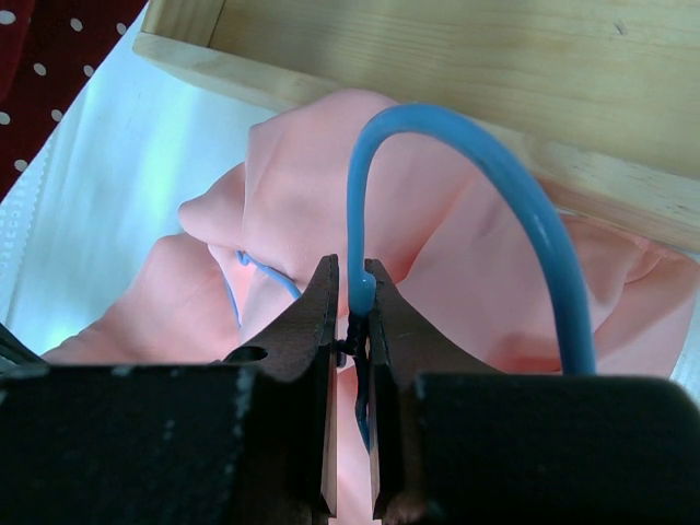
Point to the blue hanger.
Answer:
(357, 219)

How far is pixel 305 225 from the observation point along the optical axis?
10.11 inches

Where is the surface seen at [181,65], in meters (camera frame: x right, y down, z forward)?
(-0.107, -0.116, 0.283)

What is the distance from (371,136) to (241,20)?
28.7 centimetres

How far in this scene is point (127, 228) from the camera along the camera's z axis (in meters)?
0.389

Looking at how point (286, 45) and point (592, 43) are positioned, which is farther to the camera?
point (286, 45)

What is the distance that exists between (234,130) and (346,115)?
0.150 m

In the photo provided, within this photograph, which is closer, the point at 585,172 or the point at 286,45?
the point at 585,172

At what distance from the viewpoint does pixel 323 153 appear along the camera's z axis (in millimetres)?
247

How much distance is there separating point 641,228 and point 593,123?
64 millimetres

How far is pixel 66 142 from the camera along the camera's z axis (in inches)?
17.78

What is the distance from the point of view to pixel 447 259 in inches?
9.14

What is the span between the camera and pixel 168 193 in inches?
14.75

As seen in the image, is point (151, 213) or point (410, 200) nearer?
point (410, 200)

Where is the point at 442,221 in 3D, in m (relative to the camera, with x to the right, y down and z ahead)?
(0.054, -0.011, 0.235)

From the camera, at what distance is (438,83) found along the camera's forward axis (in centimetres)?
25.2

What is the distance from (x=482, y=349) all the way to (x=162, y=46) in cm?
28.3

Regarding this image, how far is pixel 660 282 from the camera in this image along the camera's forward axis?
0.192 metres
